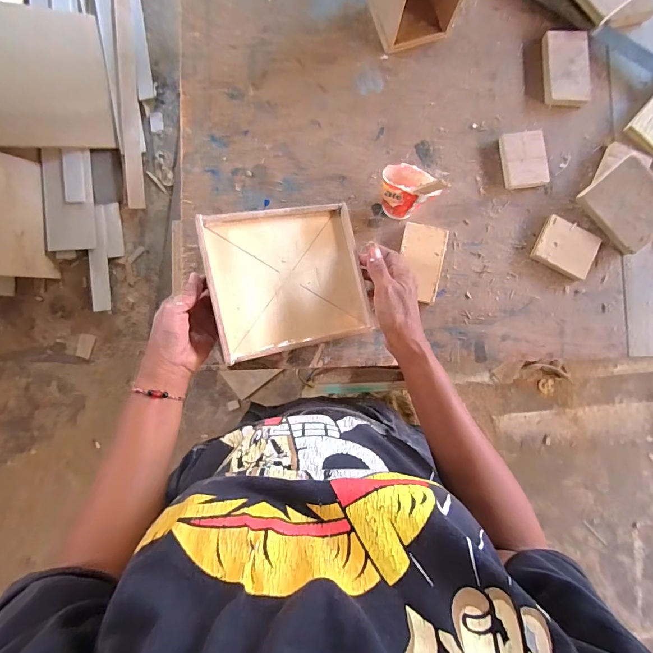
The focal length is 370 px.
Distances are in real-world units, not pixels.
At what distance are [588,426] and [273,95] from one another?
156.6 cm

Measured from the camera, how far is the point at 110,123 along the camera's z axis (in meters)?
1.279

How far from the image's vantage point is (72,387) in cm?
126.4

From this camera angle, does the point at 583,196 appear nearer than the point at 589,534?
Yes

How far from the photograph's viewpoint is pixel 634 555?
4.536 feet

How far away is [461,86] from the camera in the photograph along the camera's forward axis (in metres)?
0.490

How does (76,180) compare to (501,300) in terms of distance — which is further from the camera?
(76,180)

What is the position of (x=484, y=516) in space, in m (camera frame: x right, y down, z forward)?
(0.138, 0.166, 0.320)

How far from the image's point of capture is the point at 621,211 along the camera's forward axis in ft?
1.550

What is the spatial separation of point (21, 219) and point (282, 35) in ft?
3.767

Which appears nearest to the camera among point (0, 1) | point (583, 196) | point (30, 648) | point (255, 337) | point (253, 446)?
point (30, 648)

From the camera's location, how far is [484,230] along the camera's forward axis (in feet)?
1.583

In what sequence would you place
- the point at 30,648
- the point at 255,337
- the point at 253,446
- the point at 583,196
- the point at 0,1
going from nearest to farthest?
the point at 30,648 < the point at 253,446 < the point at 255,337 < the point at 583,196 < the point at 0,1

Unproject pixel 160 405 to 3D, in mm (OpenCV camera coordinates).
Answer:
(-167, 80, 368)

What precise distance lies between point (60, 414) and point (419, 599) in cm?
144.5

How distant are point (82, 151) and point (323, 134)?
117.4cm

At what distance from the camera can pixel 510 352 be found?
1.566 feet

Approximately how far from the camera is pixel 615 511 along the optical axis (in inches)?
54.93

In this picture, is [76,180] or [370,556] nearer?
[370,556]

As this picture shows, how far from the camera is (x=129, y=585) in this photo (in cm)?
19.9

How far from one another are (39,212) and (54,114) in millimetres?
331

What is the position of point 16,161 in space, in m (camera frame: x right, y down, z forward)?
(-0.981, -0.523, 1.161)

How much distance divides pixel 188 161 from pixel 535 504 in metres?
1.567
